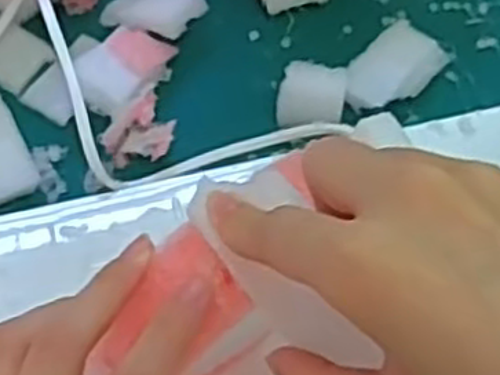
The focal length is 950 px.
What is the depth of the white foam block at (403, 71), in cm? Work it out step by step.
Edge pixels: (353, 108), (428, 35)
Physical size ≈ 5.0 cm
Size in pixels = √((428 − 353)² + (108 − 35)²) = 105 px
Distance = focal length × physical size ÷ size in pixels = 950 × 5.0 ÷ 105 = 45.2 cm
